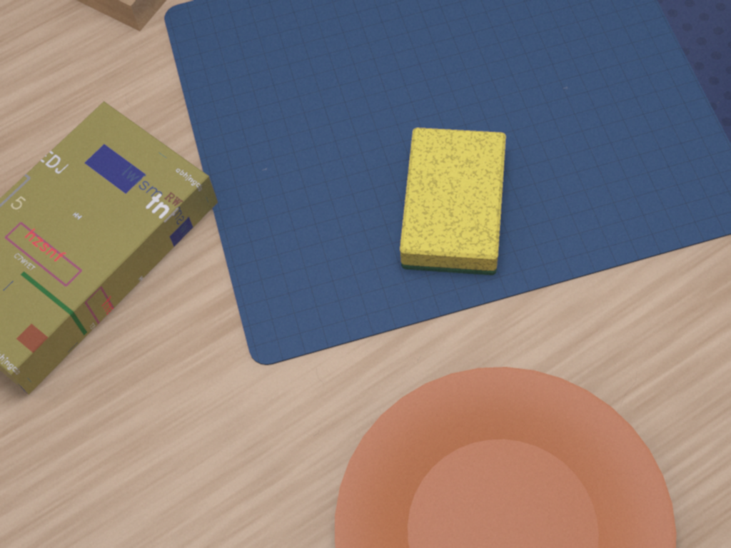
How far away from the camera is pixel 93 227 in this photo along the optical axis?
76.3cm

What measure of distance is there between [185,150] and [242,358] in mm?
167

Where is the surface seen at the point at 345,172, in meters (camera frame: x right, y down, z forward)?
(-0.014, -0.070, 0.812)

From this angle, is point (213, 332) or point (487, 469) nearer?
point (487, 469)

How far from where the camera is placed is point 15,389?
75.6 cm

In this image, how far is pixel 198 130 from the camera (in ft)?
2.743

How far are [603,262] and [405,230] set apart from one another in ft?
0.432

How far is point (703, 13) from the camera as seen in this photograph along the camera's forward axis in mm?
2001

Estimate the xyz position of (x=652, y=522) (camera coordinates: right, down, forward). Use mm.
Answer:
(165, 143, 678)

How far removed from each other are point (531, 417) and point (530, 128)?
8.50 inches

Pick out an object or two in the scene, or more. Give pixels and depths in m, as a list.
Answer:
- sponge (453,201): 0.766 m

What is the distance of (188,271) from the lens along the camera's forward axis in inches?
31.00

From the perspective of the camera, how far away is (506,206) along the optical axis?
792mm

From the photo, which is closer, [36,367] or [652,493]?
[652,493]

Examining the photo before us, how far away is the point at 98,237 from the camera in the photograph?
0.759 metres

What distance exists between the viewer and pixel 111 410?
746 millimetres

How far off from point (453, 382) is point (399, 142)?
0.622 feet
